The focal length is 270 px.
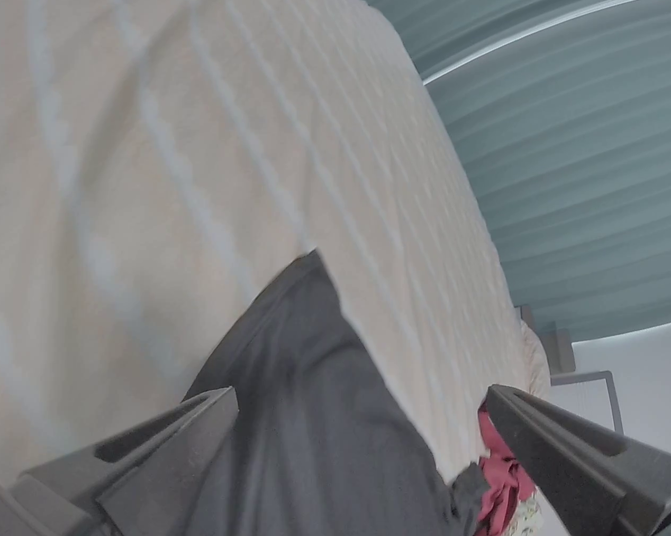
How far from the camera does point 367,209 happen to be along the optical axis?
1.123 feet

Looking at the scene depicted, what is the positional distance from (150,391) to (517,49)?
153.4 cm

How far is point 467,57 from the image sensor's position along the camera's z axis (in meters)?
0.960

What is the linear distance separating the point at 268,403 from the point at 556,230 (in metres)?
1.567

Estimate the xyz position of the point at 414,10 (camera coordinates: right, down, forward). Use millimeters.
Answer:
(351, -1224, 949)

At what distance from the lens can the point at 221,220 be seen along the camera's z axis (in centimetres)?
19.0

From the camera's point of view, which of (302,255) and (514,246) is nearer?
(302,255)

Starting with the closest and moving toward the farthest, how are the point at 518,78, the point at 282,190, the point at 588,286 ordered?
the point at 282,190, the point at 518,78, the point at 588,286

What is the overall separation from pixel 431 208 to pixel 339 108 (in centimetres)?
28.7

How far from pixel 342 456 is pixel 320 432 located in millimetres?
36

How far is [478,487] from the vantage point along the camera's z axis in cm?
37.4

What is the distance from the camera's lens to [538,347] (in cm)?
110.3

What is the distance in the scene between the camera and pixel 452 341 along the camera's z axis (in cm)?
45.7

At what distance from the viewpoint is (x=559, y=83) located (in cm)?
81.7

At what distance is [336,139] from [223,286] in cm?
24.3

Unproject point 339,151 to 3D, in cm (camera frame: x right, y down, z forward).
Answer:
(0.4, -14.5, 32.5)

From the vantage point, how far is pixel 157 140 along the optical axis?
161 mm

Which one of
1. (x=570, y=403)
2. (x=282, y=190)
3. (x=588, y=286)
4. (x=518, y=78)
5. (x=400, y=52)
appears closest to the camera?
(x=282, y=190)

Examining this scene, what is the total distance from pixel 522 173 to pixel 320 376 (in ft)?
4.600

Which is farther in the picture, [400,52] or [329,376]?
[400,52]

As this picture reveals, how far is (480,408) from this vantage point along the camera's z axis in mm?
488

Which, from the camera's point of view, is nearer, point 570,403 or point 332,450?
point 332,450

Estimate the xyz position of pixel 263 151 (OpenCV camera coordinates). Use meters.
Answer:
(-0.066, -0.104, 0.233)
